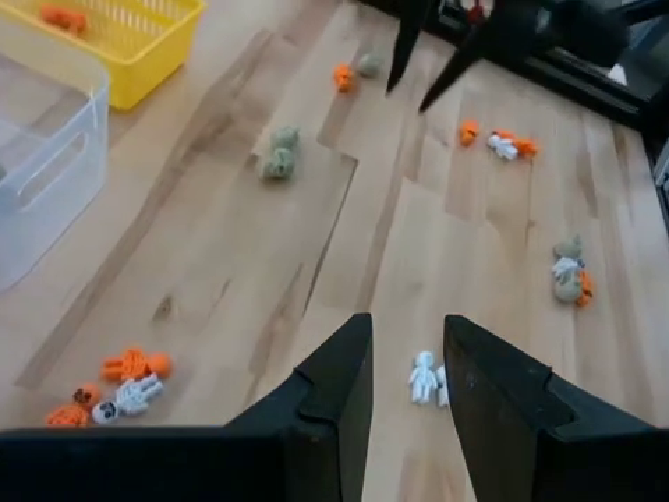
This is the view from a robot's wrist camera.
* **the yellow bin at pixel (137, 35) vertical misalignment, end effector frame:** 4.1 inches up.
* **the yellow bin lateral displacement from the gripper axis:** 8.5 inches left.
